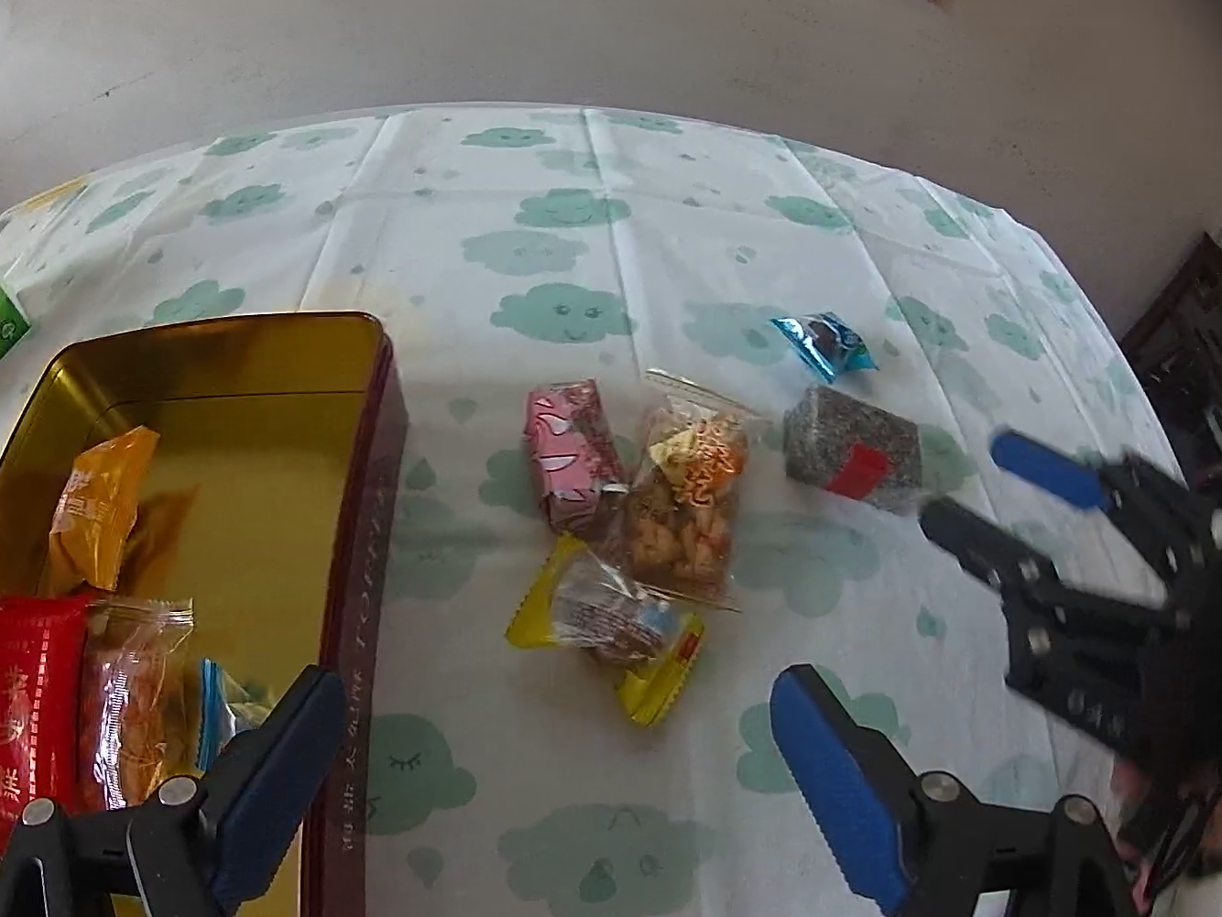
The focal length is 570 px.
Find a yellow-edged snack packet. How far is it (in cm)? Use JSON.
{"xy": [583, 603], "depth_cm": 17.4}
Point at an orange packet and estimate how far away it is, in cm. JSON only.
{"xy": [94, 516], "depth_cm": 16.2}
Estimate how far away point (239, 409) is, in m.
0.224
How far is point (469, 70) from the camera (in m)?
0.820
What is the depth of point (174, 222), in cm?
29.8
